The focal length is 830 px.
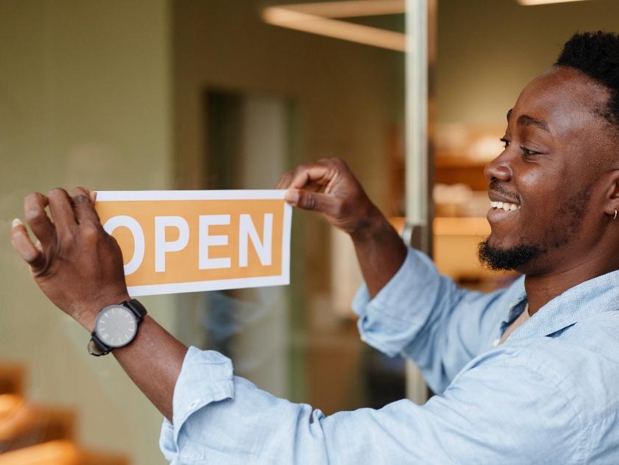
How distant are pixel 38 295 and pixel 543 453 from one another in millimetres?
733

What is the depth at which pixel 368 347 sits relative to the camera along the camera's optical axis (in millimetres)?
2991

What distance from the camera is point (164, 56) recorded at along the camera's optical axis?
1457 millimetres

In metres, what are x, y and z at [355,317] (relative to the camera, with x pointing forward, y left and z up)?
(2.76, -0.15, -0.28)

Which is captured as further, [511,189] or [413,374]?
[413,374]

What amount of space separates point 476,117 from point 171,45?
446 cm

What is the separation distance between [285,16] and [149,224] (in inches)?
45.5

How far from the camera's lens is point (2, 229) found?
1.17 m

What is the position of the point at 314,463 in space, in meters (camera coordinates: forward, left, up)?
(0.92, -0.01, -0.26)

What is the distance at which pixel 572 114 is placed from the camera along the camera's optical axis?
116 centimetres

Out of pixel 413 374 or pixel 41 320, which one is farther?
pixel 413 374

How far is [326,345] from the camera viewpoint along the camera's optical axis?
278 cm

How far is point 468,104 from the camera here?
225 inches

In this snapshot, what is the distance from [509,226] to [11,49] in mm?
761

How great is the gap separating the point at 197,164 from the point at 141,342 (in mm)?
618

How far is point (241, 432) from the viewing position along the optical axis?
922mm

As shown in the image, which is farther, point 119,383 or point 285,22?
point 285,22

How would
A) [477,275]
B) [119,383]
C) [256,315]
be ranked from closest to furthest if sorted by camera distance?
1. [119,383]
2. [256,315]
3. [477,275]

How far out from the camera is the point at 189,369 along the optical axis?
3.03ft

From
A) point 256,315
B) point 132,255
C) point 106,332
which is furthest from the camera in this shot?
point 256,315

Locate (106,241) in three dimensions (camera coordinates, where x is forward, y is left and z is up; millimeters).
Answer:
(970, 234, -11)

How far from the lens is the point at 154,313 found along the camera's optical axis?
1336 millimetres

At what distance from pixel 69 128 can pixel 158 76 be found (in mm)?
236
